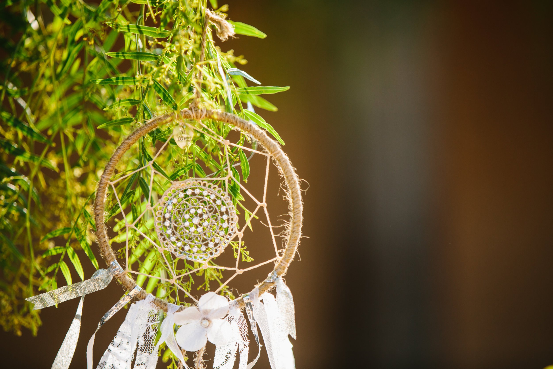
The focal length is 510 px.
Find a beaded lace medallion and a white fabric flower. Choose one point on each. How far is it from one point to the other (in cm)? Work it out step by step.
Beaded lace medallion: at (195, 220), depth ≈ 48.3 cm
White fabric flower: at (203, 323), depth ≈ 47.5 cm
Offset in the image plane ≈ 9.6 cm
Depth offset = 48.3 - 47.5 = 0.8 cm
Total distance = √(offset in the image plane² + depth offset²) = √(9.6² + 0.8²) = 9.6 cm
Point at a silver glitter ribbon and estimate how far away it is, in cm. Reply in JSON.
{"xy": [77, 287], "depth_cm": 48.7}
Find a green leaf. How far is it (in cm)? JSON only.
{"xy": [140, 30], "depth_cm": 49.6}
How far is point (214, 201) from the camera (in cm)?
49.7
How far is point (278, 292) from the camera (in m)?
0.499
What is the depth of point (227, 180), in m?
0.501
